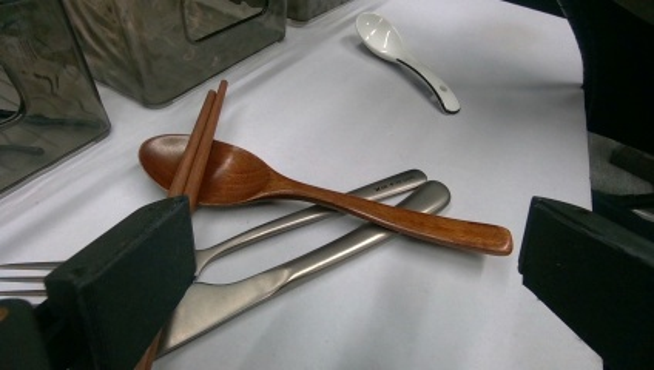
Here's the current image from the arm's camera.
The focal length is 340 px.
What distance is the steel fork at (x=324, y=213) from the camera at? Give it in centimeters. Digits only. 16.7
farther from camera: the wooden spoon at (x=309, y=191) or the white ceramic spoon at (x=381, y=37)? white ceramic spoon
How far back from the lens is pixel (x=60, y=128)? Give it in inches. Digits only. 6.4
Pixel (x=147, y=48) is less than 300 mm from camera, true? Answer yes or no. Yes.
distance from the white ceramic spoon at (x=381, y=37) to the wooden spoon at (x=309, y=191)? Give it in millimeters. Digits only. 202
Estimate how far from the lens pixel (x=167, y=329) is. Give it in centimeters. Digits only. 12.3
